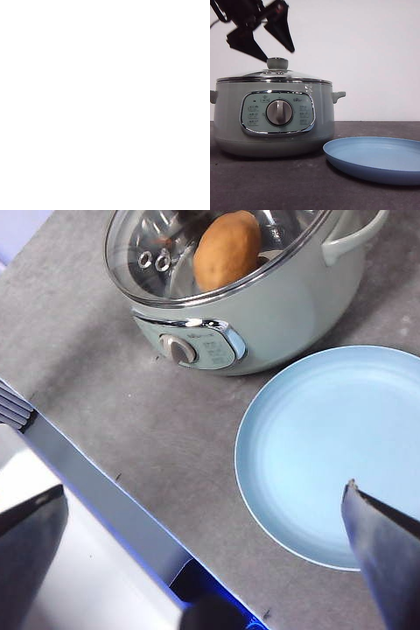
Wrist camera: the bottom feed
- Tell me the distance between the camera and the potato at pixel (225, 250). Report lengths in inches. Digits only.
= 15.1
- The point at (235, 473) closer than 30 inches to the lens? Write 1 for yes and 0 for no.
= 1
- If I'm looking through this camera, how far away is the point at (217, 422)? Report lengths in inches. Digits only.
= 16.8
- Pick the nearer of the point at (118, 440) and the point at (11, 331).
= point at (118, 440)
- The point at (118, 440) and the potato at pixel (225, 250): distance? Report lengths in inches. Digits only.
= 9.6
- Which of the point at (11, 324) and the point at (292, 503) is at the front, depth-wise?
= point at (292, 503)
- Find the distance between the point at (361, 365) and the camera. Report lengths in inches. Digits only.
= 14.8
